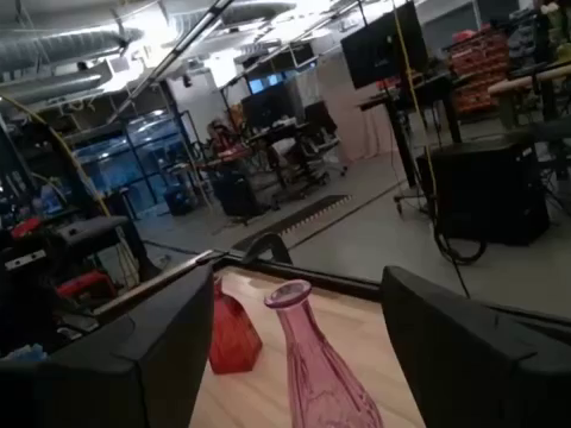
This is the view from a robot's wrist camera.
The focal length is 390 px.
### In terms of distance to the camera, which is greater: pixel (353, 338) or pixel (520, 94)?
Pixel (520, 94)

### depth check: pixel (177, 342) beyond pixel (232, 291)?
No

### Estimate depth: pixel (232, 367). Give it in centimetres. Roughly is fine.
Around 44 centimeters

### Please report the distance between the lens and pixel (497, 244). Give it in centimetres. Roughly is fine.
Around 218 centimeters

### If you measured straight from pixel (232, 291) to pixel (520, 94) with a ruler, what would you get? Give it in centimetres. Roughly is fine.
Around 231 centimeters

### If I'm looking through this camera, how far away is pixel (421, 240)? Give it in centimetres. Roughly is fine.
Around 259 centimeters

### what's the real distance pixel (497, 244) to pixel (353, 338)
Give it in centimetres. Roughly is fine.
Around 206 centimeters

### What is the direct line distance between pixel (232, 367) and pixel (177, 342)? Give it in centimetres. Roughly is fine.
Around 41 centimeters

